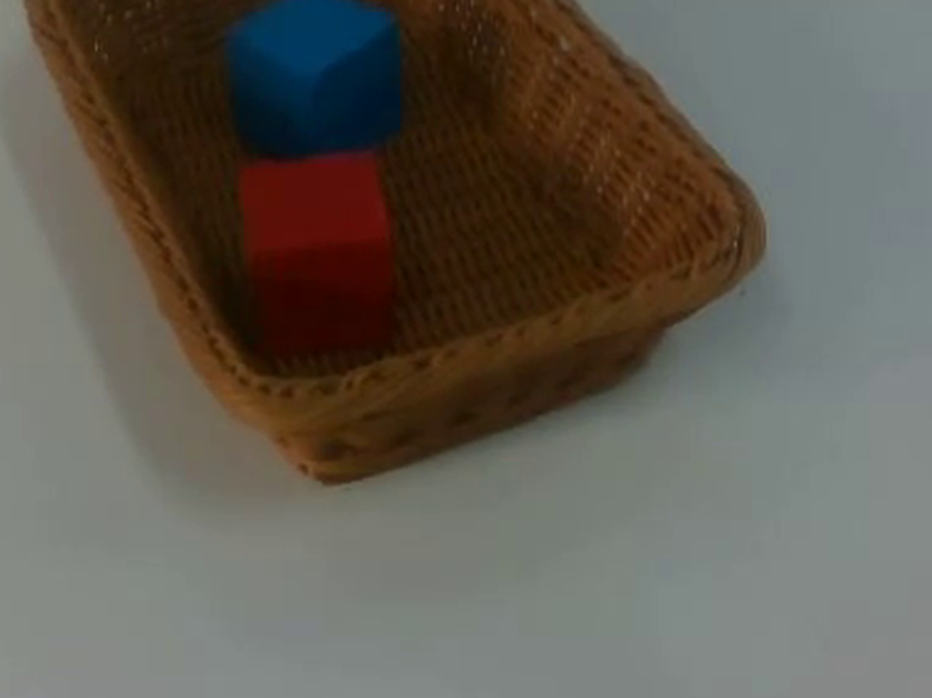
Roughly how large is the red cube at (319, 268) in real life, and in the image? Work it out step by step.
Physical size ~ 6.7 cm
Edge pixels: (309, 159), (328, 349)
Apparent size = sqrt((328 - 309)**2 + (349 - 159)**2) = 191 px
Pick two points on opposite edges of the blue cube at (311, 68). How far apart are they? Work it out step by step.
Physical size ~ 6.7 cm
Edge pixels: (231, 76), (399, 61)
Apparent size = sqrt((399 - 231)**2 + (76 - 61)**2) = 169 px
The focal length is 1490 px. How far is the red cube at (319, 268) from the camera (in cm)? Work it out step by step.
Depth = focal length * physical size / apparent size = 1490 * 6.7 / 191 = 52.3 cm
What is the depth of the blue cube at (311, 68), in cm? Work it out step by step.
Depth = focal length * physical size / apparent size = 1490 * 6.7 / 169 = 59.1 cm
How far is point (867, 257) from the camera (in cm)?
57.7
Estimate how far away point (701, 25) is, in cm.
68.1
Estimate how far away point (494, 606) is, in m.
0.481
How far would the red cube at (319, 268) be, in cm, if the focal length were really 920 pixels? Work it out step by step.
Depth = focal length * physical size / apparent size = 920 * 6.7 / 191 = 32.3 cm
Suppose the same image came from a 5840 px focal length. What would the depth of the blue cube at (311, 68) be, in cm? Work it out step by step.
Depth = focal length * physical size / apparent size = 5840 * 6.7 / 169 = 231.5 cm
